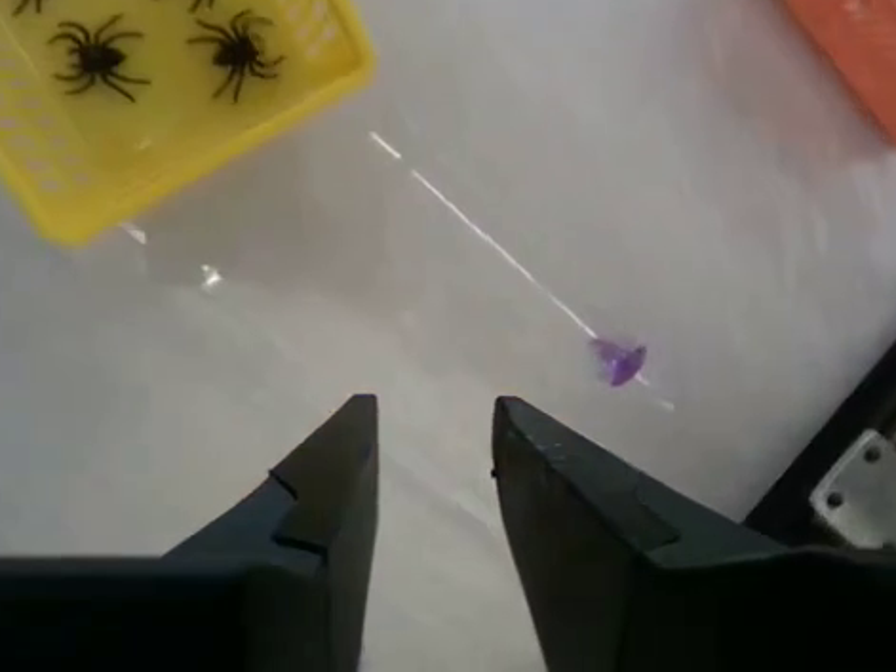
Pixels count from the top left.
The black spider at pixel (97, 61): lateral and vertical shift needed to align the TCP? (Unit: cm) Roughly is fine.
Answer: left 11 centimeters, then up 7 centimeters
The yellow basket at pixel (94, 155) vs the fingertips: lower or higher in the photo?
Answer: higher
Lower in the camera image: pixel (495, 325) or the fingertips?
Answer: the fingertips
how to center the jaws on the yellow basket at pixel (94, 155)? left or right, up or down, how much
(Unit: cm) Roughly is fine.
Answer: left 12 centimeters, then up 4 centimeters
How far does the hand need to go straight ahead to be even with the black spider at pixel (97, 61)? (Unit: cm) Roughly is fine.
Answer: 14 centimeters
